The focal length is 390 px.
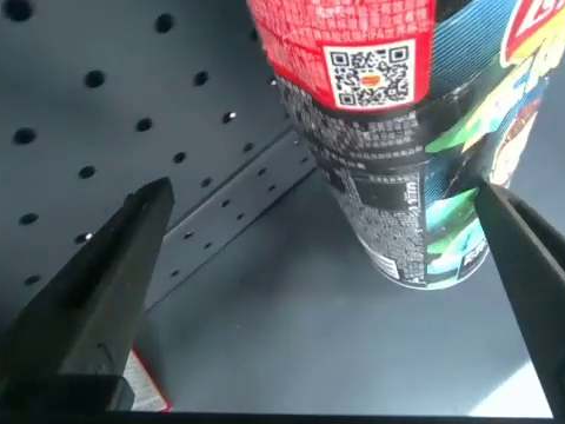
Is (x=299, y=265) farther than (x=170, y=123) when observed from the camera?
Yes

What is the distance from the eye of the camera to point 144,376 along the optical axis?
20.6 cm

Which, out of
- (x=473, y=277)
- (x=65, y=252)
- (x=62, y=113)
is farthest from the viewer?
(x=473, y=277)

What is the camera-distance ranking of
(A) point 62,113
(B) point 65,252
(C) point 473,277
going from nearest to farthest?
(A) point 62,113, (B) point 65,252, (C) point 473,277

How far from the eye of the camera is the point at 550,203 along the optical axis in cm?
20.2

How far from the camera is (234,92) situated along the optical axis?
14.4cm

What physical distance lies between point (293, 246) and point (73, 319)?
0.151 metres

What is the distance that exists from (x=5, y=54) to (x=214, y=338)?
0.165m

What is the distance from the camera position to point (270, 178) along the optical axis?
0.676ft

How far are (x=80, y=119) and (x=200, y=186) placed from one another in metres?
0.066

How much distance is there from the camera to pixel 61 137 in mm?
112

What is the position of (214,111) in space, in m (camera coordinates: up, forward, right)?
(0.037, 0.145, -0.025)

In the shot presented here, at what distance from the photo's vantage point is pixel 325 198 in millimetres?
225

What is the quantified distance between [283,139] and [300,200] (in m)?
0.050

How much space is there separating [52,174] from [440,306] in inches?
7.05

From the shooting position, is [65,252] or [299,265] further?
[299,265]

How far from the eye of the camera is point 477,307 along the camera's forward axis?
19.1 cm

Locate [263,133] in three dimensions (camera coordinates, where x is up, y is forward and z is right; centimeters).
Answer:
(3.5, 17.4, -0.9)

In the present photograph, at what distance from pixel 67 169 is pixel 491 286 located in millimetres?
195

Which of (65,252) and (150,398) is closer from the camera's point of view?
(65,252)

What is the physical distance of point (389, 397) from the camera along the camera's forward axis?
0.184 metres

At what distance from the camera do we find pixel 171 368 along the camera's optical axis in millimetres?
212

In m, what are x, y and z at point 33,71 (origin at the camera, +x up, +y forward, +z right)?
(0.034, 0.094, -0.060)
